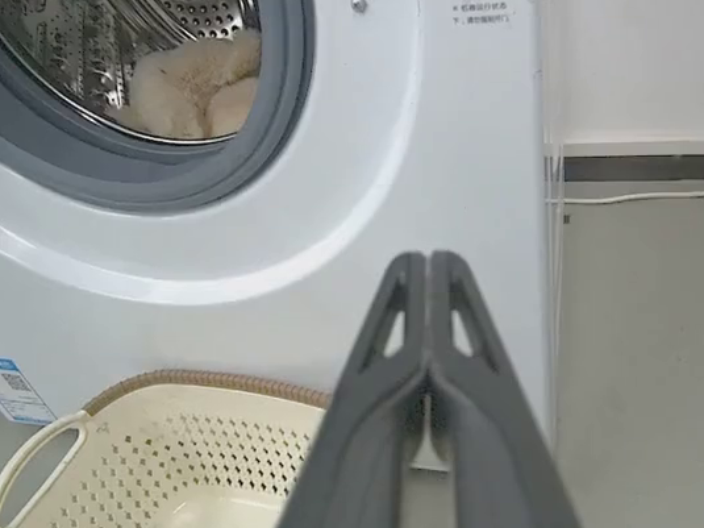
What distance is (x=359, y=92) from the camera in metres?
0.397

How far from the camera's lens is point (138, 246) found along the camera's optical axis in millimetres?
547

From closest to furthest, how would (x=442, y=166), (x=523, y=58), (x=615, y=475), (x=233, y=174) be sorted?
(x=523, y=58) → (x=442, y=166) → (x=233, y=174) → (x=615, y=475)

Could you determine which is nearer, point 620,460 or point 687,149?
point 620,460

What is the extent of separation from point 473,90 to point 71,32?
45.9 centimetres

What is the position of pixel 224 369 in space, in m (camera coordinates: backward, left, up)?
(-0.590, 0.113, -0.092)

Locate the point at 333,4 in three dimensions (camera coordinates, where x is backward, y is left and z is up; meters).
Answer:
(-0.367, 0.011, 0.149)

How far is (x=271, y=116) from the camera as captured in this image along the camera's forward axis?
16.64 inches

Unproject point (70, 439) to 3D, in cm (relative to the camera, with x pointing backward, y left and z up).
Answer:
(-76.4, 31.7, -19.6)

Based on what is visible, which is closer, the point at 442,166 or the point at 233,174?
the point at 442,166

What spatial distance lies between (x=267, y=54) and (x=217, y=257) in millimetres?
187

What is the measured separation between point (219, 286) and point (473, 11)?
310 millimetres

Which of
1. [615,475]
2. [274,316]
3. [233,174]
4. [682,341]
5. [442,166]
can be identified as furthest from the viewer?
[682,341]

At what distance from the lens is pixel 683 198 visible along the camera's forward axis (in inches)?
35.17

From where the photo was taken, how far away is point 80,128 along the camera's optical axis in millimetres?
573

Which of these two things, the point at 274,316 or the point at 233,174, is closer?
the point at 233,174

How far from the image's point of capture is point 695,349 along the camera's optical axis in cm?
69.1

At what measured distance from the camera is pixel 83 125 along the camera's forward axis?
0.575 meters

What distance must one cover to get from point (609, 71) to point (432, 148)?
587 mm

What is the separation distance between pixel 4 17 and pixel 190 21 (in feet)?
0.918

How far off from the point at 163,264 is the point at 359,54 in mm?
263

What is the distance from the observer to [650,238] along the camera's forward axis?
843 mm

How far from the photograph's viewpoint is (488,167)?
0.381 metres
